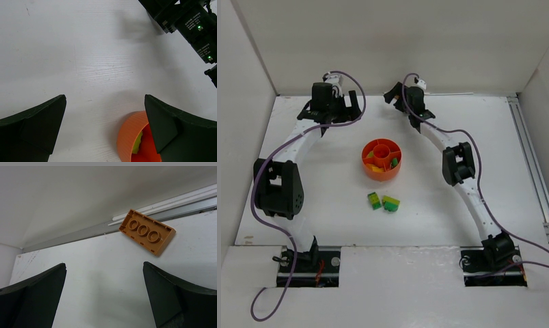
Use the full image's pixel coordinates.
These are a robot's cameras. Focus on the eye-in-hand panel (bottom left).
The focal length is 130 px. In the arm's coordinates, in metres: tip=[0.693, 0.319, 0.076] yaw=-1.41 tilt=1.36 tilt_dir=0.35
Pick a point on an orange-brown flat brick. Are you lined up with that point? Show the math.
Orange-brown flat brick: at (147, 231)
Spot straight below the gripper: (123, 270)
Offset right in the picture ~ 0.044 m
Offset up in the picture ~ 0.036 m
Picture right, in the arm's axes = (cos(yaw), sin(yaw)) = (cos(-1.41), sin(-1.41)) = (0.160, -0.987)
Picture up, in the arm's axes = (-sin(yaw), cos(yaw)) = (0.987, 0.160)
Move = offset right * picture right + offset up * picture up = 0.044 * (0.160, -0.987) + 0.036 * (0.987, 0.160) = (0.043, -0.038) m
New position = tip + move = (0.693, 0.319) + (0.043, -0.038) = (0.736, 0.281) m
Length of the move = sqrt(0.043**2 + (-0.038)**2) = 0.057 m
Lined up (within 0.02 m)? 0.057 >= 0.02, so no
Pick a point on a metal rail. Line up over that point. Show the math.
Metal rail: at (85, 231)
Spot straight below the gripper: (123, 270)
Offset right in the picture ~ -0.101 m
Offset up in the picture ~ 0.102 m
Picture right, in the arm's axes = (cos(yaw), sin(yaw)) = (cos(-1.41), sin(-1.41)) = (0.160, -0.987)
Picture up, in the arm's axes = (-sin(yaw), cos(yaw)) = (0.987, 0.160)
Move = offset right * picture right + offset up * picture up = -0.101 * (0.160, -0.987) + 0.102 * (0.987, 0.160) = (0.085, 0.116) m
New position = tip + move = (0.693, 0.319) + (0.085, 0.116) = (0.778, 0.435) m
Length of the move = sqrt(0.085**2 + 0.116**2) = 0.144 m
Lined up before the move (within 0.02 m)? 0.144 >= 0.02, so no
